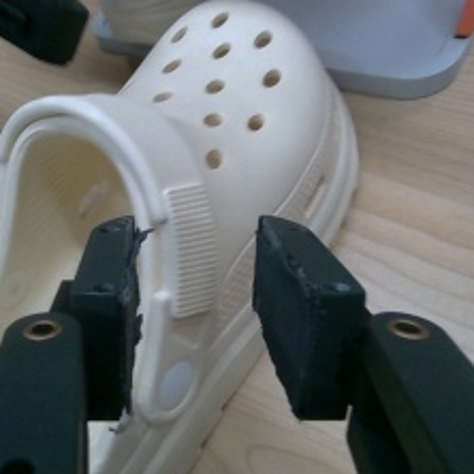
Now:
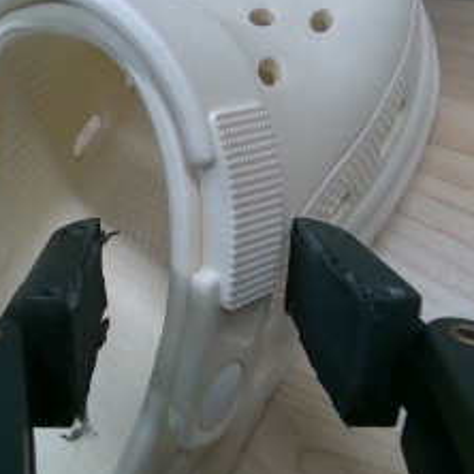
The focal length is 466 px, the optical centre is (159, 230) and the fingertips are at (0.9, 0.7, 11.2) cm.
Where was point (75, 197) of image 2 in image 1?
[79, 246]
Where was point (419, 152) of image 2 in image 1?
[342, 214]
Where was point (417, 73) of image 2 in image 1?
[334, 157]
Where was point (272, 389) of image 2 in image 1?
[227, 397]
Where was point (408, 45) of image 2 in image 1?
[323, 139]
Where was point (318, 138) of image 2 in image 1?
[250, 204]
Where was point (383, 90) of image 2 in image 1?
[301, 171]
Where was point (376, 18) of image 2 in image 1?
[295, 121]
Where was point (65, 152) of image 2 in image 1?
[71, 211]
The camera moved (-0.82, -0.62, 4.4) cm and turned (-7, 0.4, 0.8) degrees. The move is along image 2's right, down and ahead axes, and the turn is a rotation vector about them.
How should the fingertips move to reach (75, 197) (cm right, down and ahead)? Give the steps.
Match in image 1: (79, 246)
Lens distortion: small
With the camera's turn undone = (79, 246) rotated by (7, -0.4, -0.8) degrees = (75, 190)
Shift in y = 190 - 197 = -7 px, too small to triangulate
Depth ≈ 19.1 cm
Right of the camera = (x - centre x) * depth / focal length = (75 - 159) * 19.1 / 466 = -3.4 cm
Down from the camera = (y - centre y) * depth / focal length = (197 - 230) * 19.1 / 466 = -1.4 cm
Offset = (right, down, depth) - fingertips = (-3.4, -1.4, 19.1) - (0.9, 0.7, 11.2) = (-4.3, -2.1, 7.9) cm
Is that point where the fingertips would close? no
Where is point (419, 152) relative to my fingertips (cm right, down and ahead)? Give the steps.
Match in image 1: (342, 214)
Lens distortion: small
With the camera's turn undone = (342, 214) rotated by (7, -0.4, -0.8) degrees = (340, 154)
Shift in x = 340 - 419 = -79 px
Pixels from centre = 340 - 159 = 181 px
Depth = (focal length * move right - pixels from centre * move ahead) / shift = (466 * (-0.82) - 181 * 4.4) / (-79) = (-382.12 - 796.4) / (-79) = -1178.52 / (-79) = 14.9 cm
Right of the camera = (x - centre x) * depth / focal length = (419 - 159) * 14.9 / 466 = 8.3 cm
Down from the camera = (y - centre y) * depth / focal length = (152 - 230) * 14.9 / 466 = -2.5 cm
Offset = (right, down, depth) - fingertips = (8.3, -2.5, 14.9) - (0.9, 0.7, 11.2) = (7.4, -3.2, 3.7) cm
Is that point where the fingertips would close? no
